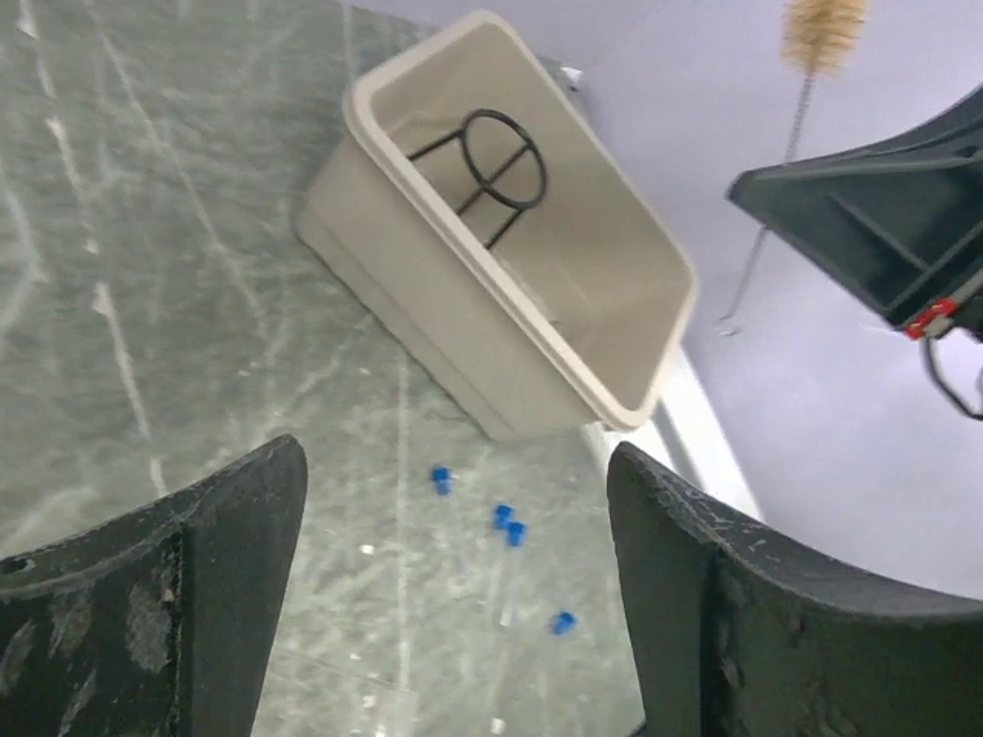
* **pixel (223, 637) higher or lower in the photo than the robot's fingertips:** lower
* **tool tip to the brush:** 0.207 m
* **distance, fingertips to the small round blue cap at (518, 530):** 0.402 m
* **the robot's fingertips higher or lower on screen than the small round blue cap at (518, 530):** higher
